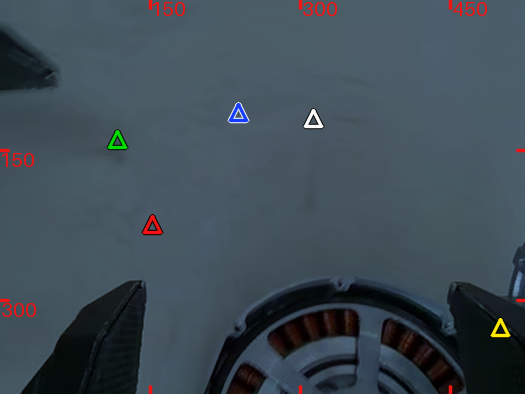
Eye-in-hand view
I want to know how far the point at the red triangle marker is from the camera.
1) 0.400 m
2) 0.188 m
2)
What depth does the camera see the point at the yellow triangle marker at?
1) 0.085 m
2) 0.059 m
1)
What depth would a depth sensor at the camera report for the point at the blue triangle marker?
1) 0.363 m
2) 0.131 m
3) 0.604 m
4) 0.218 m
4)
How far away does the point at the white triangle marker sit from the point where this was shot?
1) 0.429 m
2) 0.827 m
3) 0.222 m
3)
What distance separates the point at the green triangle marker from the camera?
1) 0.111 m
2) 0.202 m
2)
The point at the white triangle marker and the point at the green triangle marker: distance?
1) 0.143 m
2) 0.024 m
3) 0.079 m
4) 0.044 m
3)
